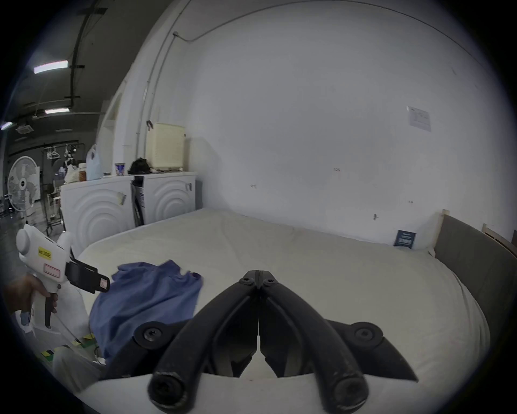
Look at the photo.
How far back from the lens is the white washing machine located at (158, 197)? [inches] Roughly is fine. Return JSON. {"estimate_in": 42}
